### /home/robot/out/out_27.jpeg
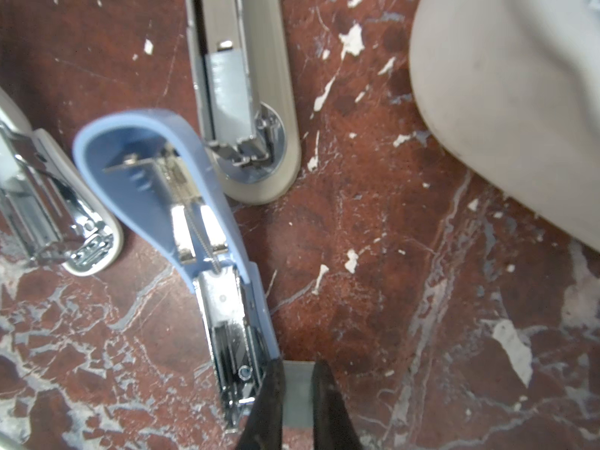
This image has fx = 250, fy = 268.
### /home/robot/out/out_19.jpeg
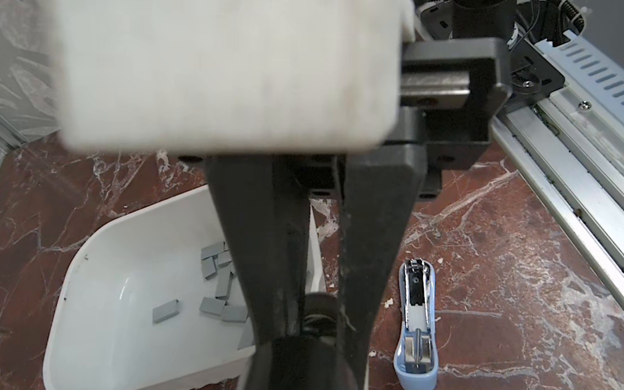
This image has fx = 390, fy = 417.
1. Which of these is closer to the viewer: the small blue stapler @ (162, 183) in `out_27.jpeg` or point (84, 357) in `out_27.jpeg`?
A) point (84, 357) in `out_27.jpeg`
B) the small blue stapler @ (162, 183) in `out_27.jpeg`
B) the small blue stapler @ (162, 183) in `out_27.jpeg`
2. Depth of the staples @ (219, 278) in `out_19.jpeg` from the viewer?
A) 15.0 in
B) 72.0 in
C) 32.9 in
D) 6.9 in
A) 15.0 in
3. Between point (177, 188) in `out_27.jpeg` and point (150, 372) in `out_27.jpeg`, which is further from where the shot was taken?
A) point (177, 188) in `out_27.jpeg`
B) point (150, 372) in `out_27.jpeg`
B) point (150, 372) in `out_27.jpeg`
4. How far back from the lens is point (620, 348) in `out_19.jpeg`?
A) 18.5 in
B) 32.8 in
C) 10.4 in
C) 10.4 in
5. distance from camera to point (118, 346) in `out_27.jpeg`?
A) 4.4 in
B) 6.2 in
A) 4.4 in
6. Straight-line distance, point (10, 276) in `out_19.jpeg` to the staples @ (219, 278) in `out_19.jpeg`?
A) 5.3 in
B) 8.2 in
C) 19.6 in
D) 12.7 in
D) 12.7 in
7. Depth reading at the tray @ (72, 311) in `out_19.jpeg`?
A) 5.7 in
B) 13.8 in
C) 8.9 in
B) 13.8 in
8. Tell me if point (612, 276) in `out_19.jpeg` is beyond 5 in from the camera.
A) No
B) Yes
B) Yes
